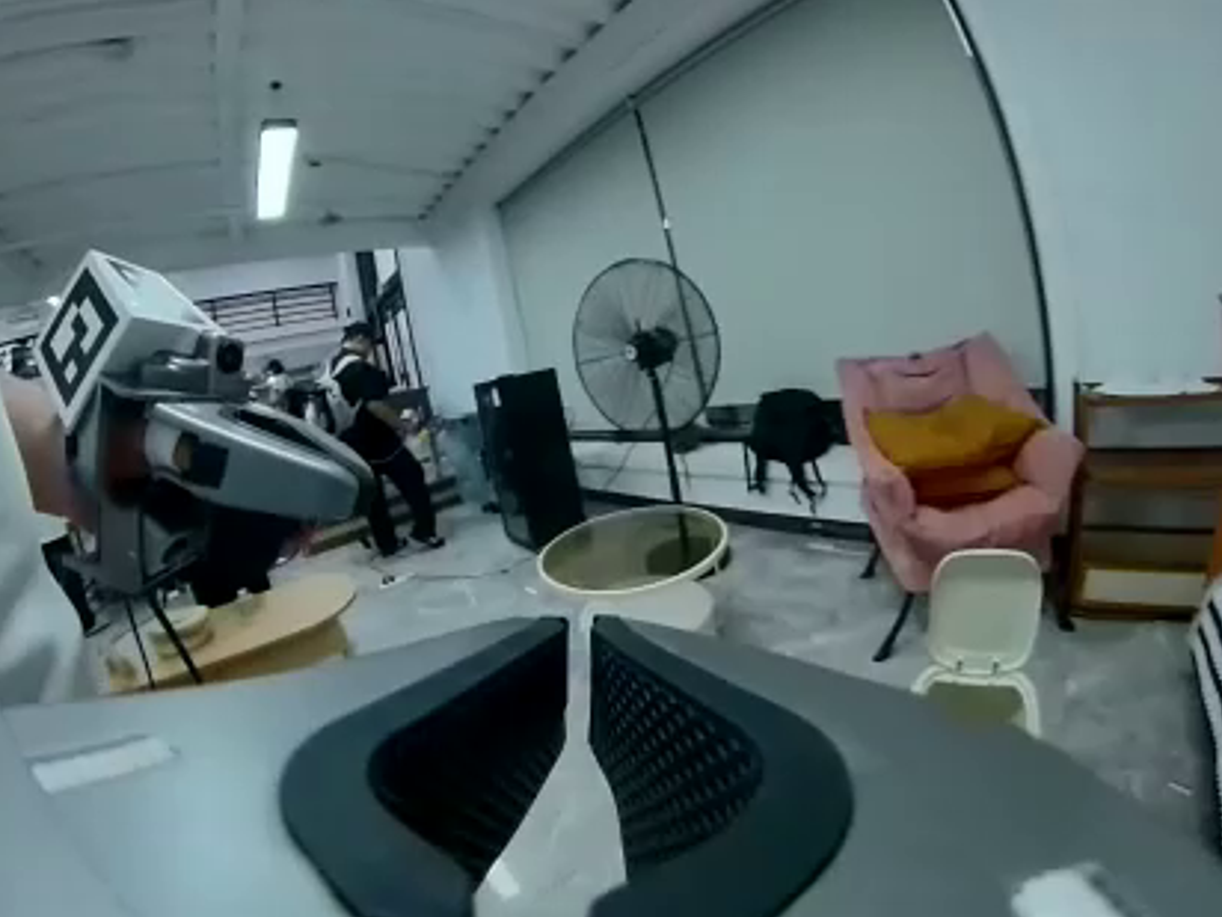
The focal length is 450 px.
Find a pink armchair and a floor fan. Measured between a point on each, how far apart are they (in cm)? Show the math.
Pink armchair: pixel (903, 384), depth ≈ 143.3 cm
Floor fan: pixel (648, 348), depth ≈ 190.2 cm
Offset in the image plane ≈ 90.0 cm
Depth offset = 190.2 − 143.3 = 46.9 cm
Straight-line distance = √(offset in the image plane² + depth offset²) = √(90.0² + 46.9²) = 101.5 cm
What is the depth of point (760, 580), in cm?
173.3
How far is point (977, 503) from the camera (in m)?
1.044
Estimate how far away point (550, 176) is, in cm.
316.4
